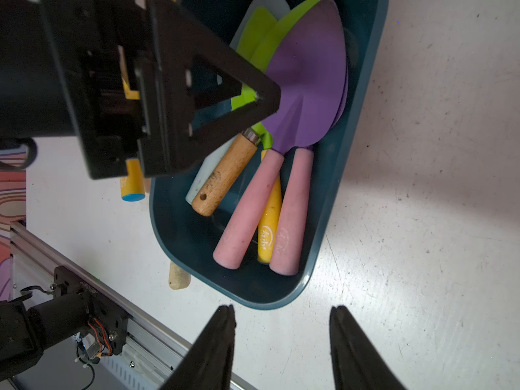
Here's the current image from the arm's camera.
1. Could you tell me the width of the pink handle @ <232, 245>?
About 2.3 cm across.
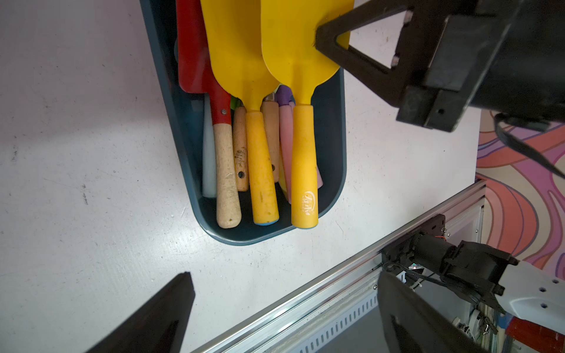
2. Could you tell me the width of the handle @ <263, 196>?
About 2.1 cm across.
